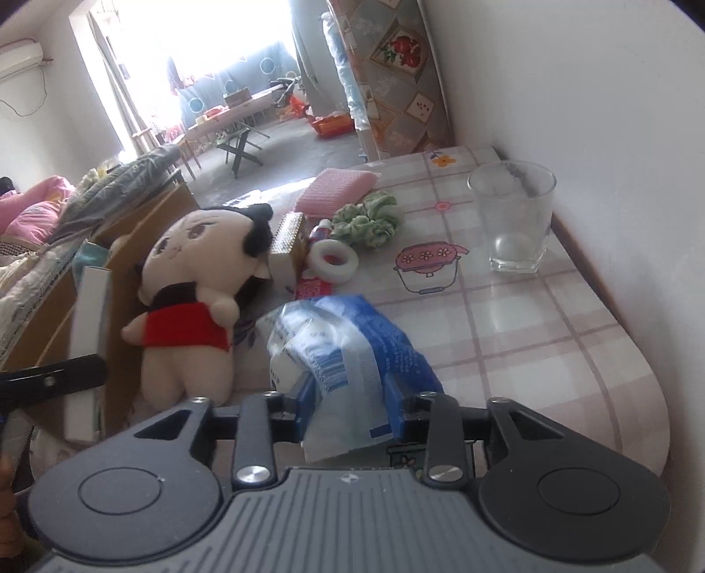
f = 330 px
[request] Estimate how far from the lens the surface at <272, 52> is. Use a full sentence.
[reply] The surface at <272, 52> has a depth from the camera of 280 centimeters.
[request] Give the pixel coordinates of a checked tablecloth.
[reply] <551, 335>
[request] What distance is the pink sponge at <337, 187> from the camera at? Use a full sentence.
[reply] The distance between the lens and the pink sponge at <337, 187> is 39 centimeters.
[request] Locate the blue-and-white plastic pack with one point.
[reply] <339, 353>
